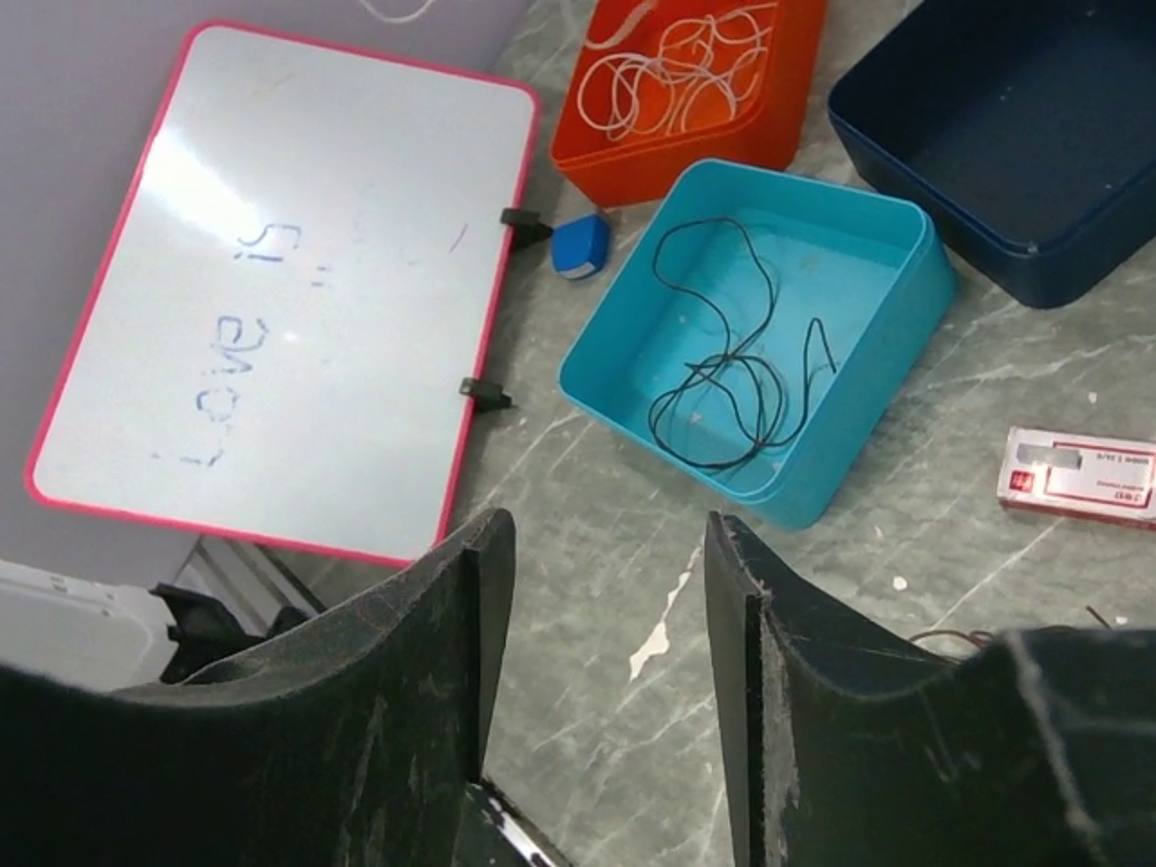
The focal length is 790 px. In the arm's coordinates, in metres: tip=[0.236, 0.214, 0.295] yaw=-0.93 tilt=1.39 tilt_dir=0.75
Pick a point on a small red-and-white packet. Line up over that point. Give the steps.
Small red-and-white packet: pixel (1079, 477)
Going straight down, the gripper lands at: (955, 711)
Offset right in the picture ≈ 0.076 m
Offset up in the picture ≈ 0.094 m
Picture right, in the arm's axes = (cos(yaw), sin(yaw)) = (cos(-0.93), sin(-0.93)) = (0.598, -0.802)
Picture up, in the arm's axes = (-sin(yaw), cos(yaw)) = (0.802, 0.598)
Move = offset right × picture right + offset up × picture up = 0.076 × (0.598, -0.802) + 0.094 × (0.802, 0.598) = (0.121, -0.005) m
Target = tip + move = (0.236, 0.214) + (0.121, -0.005) = (0.357, 0.209) m
Length of the move = √(0.121² + (-0.005)²) = 0.121 m
Already lined up (within 0.02 m)? 0.121 ≥ 0.02, so no
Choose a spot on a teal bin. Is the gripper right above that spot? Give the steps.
Teal bin: pixel (755, 335)
Going straight down, the gripper lands at: (955, 711)
Offset right in the picture ≈ -0.079 m
Offset up in the picture ≈ 0.236 m
Picture right, in the arm's axes = (cos(yaw), sin(yaw)) = (cos(-0.93), sin(-0.93)) = (0.598, -0.802)
Picture up, in the arm's axes = (-sin(yaw), cos(yaw)) = (0.802, 0.598)
Move = offset right × picture right + offset up × picture up = -0.079 × (0.598, -0.802) + 0.236 × (0.802, 0.598) = (0.142, 0.204) m
Target = tip + move = (0.236, 0.214) + (0.142, 0.204) = (0.378, 0.418) m
Length of the move = √(0.142² + 0.204²) = 0.249 m
Lined up (within 0.02 m)? 0.249 ≥ 0.02, so no
